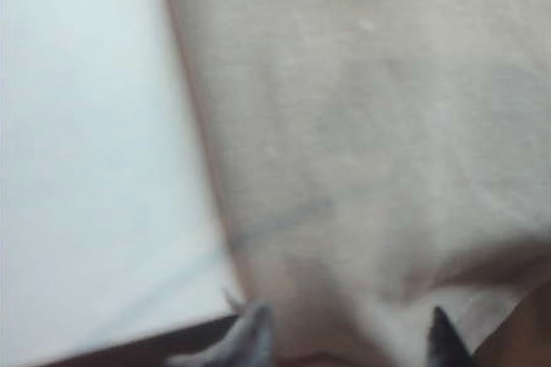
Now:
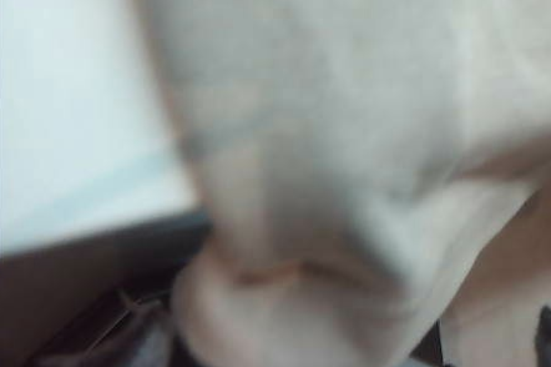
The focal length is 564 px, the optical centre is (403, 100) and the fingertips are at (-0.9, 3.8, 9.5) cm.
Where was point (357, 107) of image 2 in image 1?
[354, 234]
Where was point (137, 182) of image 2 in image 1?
[196, 280]
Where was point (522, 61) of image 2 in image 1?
[483, 192]
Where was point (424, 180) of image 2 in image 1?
[409, 286]
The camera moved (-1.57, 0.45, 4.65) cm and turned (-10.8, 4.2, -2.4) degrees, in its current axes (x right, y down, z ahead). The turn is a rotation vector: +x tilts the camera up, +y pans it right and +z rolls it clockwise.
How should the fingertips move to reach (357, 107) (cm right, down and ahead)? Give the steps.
In image 1: (354, 234)
Lens distortion: small
Without the rotation = (354, 234) rotated by (10.8, -4.2, 2.4) degrees = (310, 123)
Shift in x = 310 - 357 = -47 px
Pixels from centre = 310 - 403 = -93 px
Depth = (focal length × move right - pixels from centre × move ahead) / shift = (564 × (-1.57) - (-93) × 4.65) / (-47) = (-885.48 - (-432.45)) / (-47) = -453.03 / (-47) = 9.6 cm
Right of the camera = (x - centre x) × depth / focal length = (357 - 403) × 9.6 / 564 = -0.8 cm
Down from the camera = (y - centre y) × depth / focal length = (107 - 100) × 9.6 / 564 = 0.1 cm
From the fingertips = (right, down, depth) - fingertips = (-0.8, 0.1, 9.6) - (-0.9, 3.8, 9.5) = (0.1, -3.7, 0.1) cm
Would the fingertips close on that exact spot? no
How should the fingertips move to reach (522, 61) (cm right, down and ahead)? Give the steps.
In image 1: (483, 192)
Lens distortion: small
Without the rotation = (483, 192) rotated by (10.8, -4.2, 2.4) degrees = (439, 87)
Shift in x = 439 - 522 = -83 px
Pixels from centre = 439 - 403 = 36 px
Depth = (focal length × move right - pixels from centre × move ahead) / shift = (564 × (-1.57) - 36 × 4.65) / (-83) = (-885.48 - 167.4) / (-83) = -1052.88 / (-83) = 12.7 cm
Right of the camera = (x - centre x) × depth / focal length = (522 - 403) × 12.7 / 564 = 2.7 cm
Down from the camera = (y - centre y) × depth / focal length = (61 - 100) × 12.7 / 564 = -0.9 cm
From the fingertips = (right, down, depth) - fingertips = (2.7, -0.9, 12.7) - (-0.9, 3.8, 9.5) = (3.6, -4.7, 3.2) cm
Would the fingertips close on that exact spot? no
